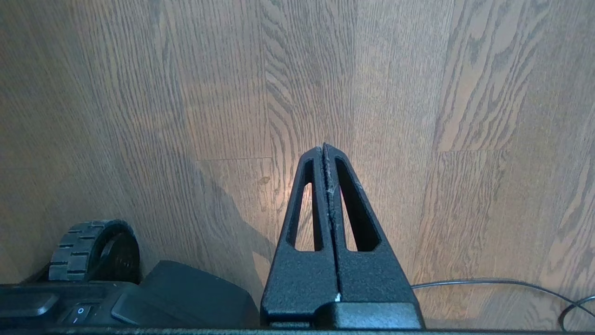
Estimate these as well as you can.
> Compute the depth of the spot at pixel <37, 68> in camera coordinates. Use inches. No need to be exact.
16 in.
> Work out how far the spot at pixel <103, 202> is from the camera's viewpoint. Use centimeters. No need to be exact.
51 cm.
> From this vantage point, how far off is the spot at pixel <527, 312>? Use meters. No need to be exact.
0.61 m.
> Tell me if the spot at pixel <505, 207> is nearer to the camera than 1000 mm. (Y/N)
Y.
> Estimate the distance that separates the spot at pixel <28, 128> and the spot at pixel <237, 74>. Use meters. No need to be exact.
0.34 m.
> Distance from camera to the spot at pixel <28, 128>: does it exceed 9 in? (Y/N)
Y.
